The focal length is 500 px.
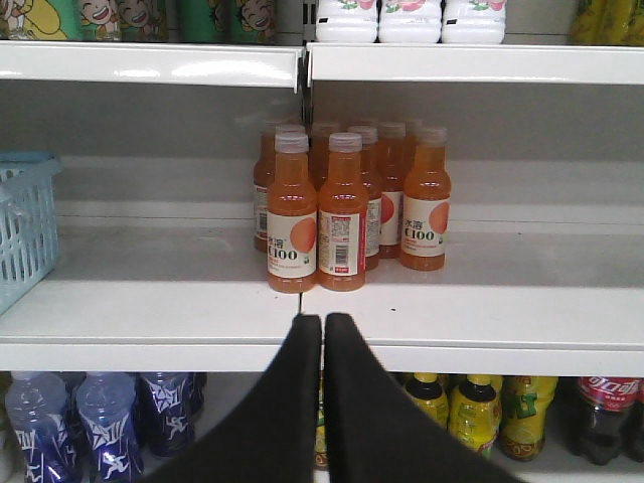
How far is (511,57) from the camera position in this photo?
42.4cm

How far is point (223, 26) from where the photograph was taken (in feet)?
2.26

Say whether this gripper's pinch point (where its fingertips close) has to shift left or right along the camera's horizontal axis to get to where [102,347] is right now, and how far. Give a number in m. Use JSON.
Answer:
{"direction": "left", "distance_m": 0.226}

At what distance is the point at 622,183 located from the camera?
831mm

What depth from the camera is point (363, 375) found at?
8.8 cm

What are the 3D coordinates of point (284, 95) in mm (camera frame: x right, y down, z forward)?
(-57, -206, 782)

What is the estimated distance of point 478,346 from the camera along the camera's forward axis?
53.4cm

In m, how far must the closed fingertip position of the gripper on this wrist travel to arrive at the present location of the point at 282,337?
0.43

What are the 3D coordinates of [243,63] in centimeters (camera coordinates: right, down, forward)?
(-6.6, -13.9, 42.6)

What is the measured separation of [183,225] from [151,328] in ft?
1.05

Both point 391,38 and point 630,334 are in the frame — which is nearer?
point 391,38

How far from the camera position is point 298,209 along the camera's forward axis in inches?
23.49

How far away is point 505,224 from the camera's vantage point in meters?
0.85

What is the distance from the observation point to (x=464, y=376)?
654 millimetres

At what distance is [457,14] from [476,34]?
0.090ft

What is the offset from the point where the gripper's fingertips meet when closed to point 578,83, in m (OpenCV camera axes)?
(0.222, -0.154, 0.314)

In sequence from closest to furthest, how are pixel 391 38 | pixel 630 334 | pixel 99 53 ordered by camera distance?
1. pixel 99 53
2. pixel 391 38
3. pixel 630 334

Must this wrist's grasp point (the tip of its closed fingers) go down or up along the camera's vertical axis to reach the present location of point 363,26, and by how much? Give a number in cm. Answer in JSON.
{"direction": "up", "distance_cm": 22.9}

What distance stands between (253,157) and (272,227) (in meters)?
0.24

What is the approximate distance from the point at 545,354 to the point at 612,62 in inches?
11.61

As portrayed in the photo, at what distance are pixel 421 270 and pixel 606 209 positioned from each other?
38.0 centimetres

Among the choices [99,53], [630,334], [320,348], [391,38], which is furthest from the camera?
[630,334]

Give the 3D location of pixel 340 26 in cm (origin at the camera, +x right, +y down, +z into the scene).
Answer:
(2.0, -19.7, 49.3)

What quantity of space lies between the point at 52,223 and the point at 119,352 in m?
0.24

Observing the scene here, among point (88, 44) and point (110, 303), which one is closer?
point (88, 44)

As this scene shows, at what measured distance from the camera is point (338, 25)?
1.619ft
